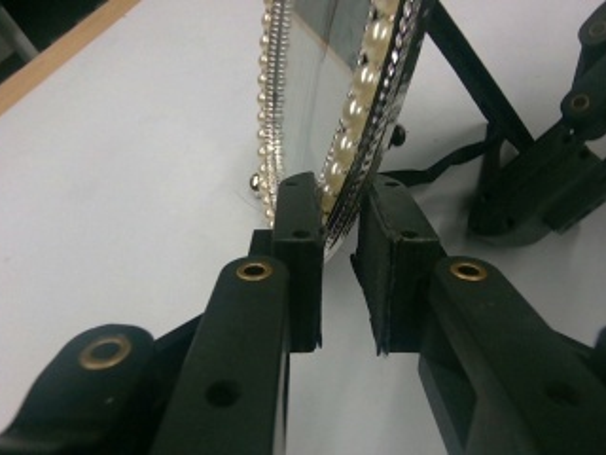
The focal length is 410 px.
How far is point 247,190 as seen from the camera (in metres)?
0.21

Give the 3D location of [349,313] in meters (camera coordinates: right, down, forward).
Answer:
(0.018, 0.034, 0.161)

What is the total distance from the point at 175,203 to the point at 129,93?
0.437 ft

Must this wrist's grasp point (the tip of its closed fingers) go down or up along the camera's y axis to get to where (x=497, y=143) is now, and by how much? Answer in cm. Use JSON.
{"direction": "up", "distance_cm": 3.6}

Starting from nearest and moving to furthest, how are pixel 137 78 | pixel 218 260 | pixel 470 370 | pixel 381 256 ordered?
pixel 470 370 < pixel 381 256 < pixel 218 260 < pixel 137 78

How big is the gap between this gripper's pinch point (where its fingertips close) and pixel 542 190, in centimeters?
7.1

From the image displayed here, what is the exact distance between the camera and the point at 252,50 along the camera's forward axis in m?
0.30

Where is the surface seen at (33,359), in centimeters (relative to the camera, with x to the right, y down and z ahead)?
(-11.7, 5.7, 17.9)

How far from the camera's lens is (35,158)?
275 mm

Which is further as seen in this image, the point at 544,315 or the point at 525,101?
the point at 525,101

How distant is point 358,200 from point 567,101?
3.07 inches

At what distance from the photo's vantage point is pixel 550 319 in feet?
0.47

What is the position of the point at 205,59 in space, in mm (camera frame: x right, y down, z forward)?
(-74, -127, 312)

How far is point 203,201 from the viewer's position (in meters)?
0.22

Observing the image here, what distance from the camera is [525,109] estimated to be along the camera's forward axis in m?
0.21

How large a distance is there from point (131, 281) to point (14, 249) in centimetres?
8.3

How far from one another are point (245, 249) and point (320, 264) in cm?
10.9

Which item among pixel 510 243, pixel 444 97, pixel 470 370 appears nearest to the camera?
pixel 470 370

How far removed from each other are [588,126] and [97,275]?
208 millimetres

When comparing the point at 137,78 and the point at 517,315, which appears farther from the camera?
the point at 137,78

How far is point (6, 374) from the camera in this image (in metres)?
0.18

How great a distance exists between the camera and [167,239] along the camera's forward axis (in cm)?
20.4

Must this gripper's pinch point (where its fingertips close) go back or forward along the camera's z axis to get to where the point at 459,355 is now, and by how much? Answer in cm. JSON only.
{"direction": "back", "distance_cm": 4.2}

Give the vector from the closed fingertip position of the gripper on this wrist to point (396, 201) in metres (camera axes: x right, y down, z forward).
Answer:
(0.015, -0.002, -0.010)

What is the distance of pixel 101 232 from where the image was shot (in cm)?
21.7

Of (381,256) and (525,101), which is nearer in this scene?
(381,256)

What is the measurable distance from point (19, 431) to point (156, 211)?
177mm
